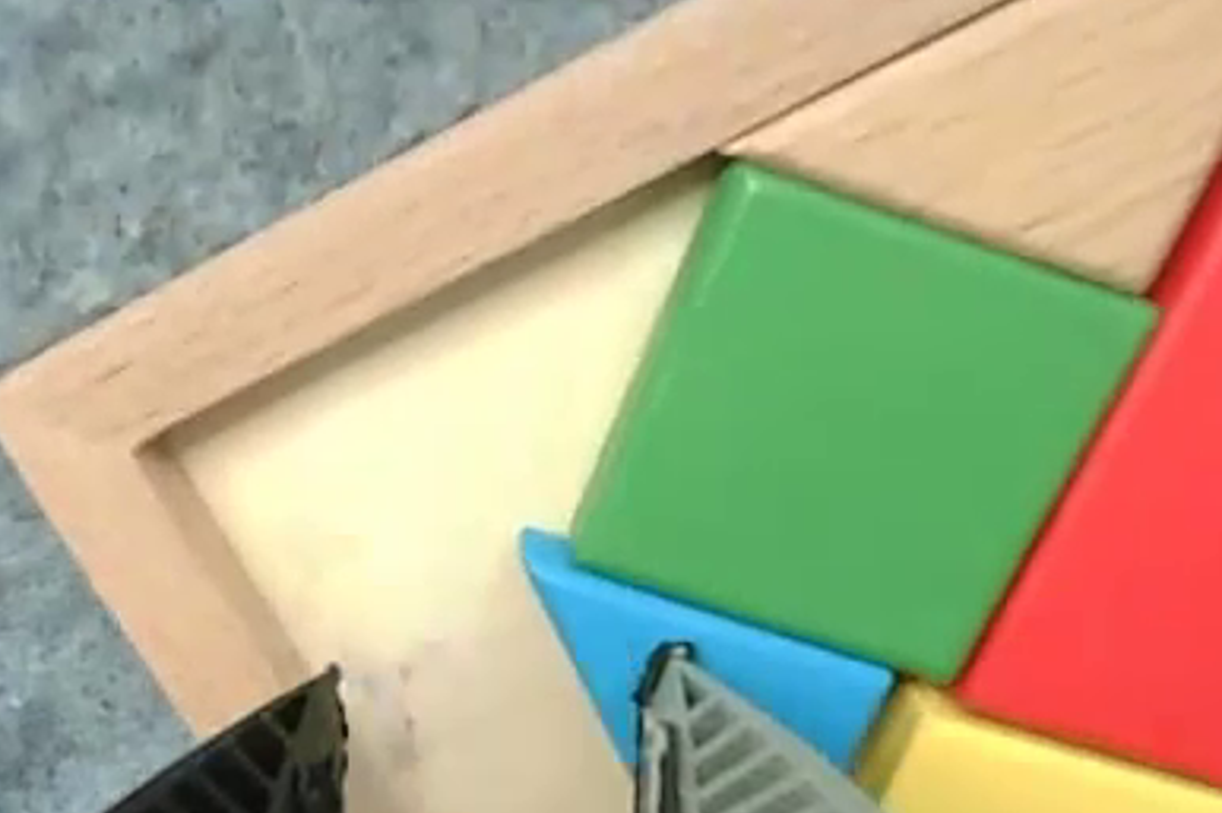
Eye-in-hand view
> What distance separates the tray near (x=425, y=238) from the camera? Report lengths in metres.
About 0.110 metres from the camera.
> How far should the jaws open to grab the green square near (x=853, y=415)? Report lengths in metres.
It's about 0.035 metres across.
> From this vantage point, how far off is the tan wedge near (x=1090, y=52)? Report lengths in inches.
Roughly 4.0 inches from the viewpoint.
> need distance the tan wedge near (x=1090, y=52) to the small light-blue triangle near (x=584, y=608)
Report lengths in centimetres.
approx 5.7 centimetres
